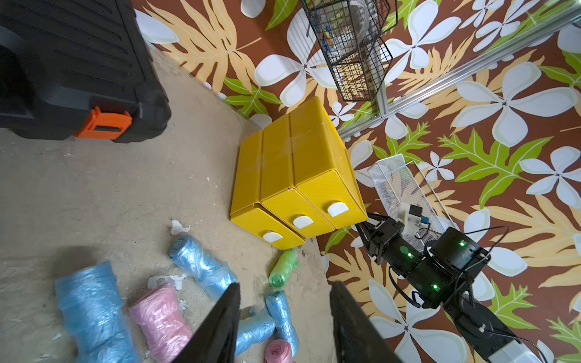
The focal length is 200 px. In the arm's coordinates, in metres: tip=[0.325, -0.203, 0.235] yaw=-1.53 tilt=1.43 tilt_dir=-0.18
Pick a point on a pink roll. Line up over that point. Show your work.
Pink roll: at (154, 312)
Spot straight below the gripper: (80, 348)
Error right in the picture ~ 0.042 m
Error up in the picture ~ 0.034 m
Picture right, in the arm's axes = (cos(yaw), sin(yaw)) = (cos(-1.53), sin(-1.53)) = (0.041, -0.999)
Picture up, in the arm's axes = (-sin(yaw), cos(yaw)) = (0.999, 0.041)
Move = error right * picture right + error up * picture up = 0.042 * (0.041, -0.999) + 0.034 * (0.999, 0.041) = (0.036, -0.041) m
New position = tip + move = (0.325, -0.203) + (0.036, -0.041) = (0.361, -0.244) m
Distance to move = sqrt(0.036**2 + (-0.041)**2) = 0.055 m
Lined up to begin with (within 0.02 m)? 0.055 >= 0.02, so no
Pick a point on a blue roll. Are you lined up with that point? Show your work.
Blue roll: at (87, 294)
Spot straight below the gripper: (80, 348)
Error right in the picture ~ -0.021 m (measured parallel to the ground, though from here the point appears right of the landing spot)
Error up in the picture ~ 0.030 m
Picture right, in the arm's axes = (cos(yaw), sin(yaw)) = (cos(-1.53), sin(-1.53)) = (0.041, -0.999)
Picture up, in the arm's axes = (-sin(yaw), cos(yaw)) = (0.999, 0.041)
Move = error right * picture right + error up * picture up = -0.021 * (0.041, -0.999) + 0.030 * (0.999, 0.041) = (0.029, 0.022) m
New position = tip + move = (0.325, -0.203) + (0.029, 0.022) = (0.354, -0.181) m
Distance to move = sqrt(0.029**2 + 0.022**2) = 0.036 m
Lined up (within 0.02 m)? 0.036 >= 0.02, so no
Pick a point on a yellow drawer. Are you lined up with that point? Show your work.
Yellow drawer: at (283, 201)
Spot straight below the gripper: (80, 348)
Error right in the picture ~ 0.138 m
Error up in the picture ~ 0.207 m
Picture right, in the arm's axes = (cos(yaw), sin(yaw)) = (cos(-1.53), sin(-1.53)) = (0.041, -0.999)
Picture up, in the arm's axes = (-sin(yaw), cos(yaw)) = (0.999, 0.041)
Move = error right * picture right + error up * picture up = 0.138 * (0.041, -0.999) + 0.207 * (0.999, 0.041) = (0.212, -0.129) m
New position = tip + move = (0.325, -0.203) + (0.212, -0.129) = (0.537, -0.332) m
Distance to move = sqrt(0.212**2 + (-0.129)**2) = 0.248 m
Lined up (within 0.02 m)? 0.248 >= 0.02, so no
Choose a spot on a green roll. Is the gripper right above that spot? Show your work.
Green roll: at (287, 262)
Spot straight below the gripper: (80, 348)
Error right in the picture ~ 0.287 m
Error up in the picture ~ 0.187 m
Picture right, in the arm's axes = (cos(yaw), sin(yaw)) = (cos(-1.53), sin(-1.53)) = (0.041, -0.999)
Picture up, in the arm's axes = (-sin(yaw), cos(yaw)) = (0.999, 0.041)
Move = error right * picture right + error up * picture up = 0.287 * (0.041, -0.999) + 0.187 * (0.999, 0.041) = (0.199, -0.279) m
New position = tip + move = (0.325, -0.203) + (0.199, -0.279) = (0.524, -0.482) m
Distance to move = sqrt(0.199**2 + (-0.279)**2) = 0.343 m
Lined up (within 0.02 m)? 0.343 >= 0.02, so no
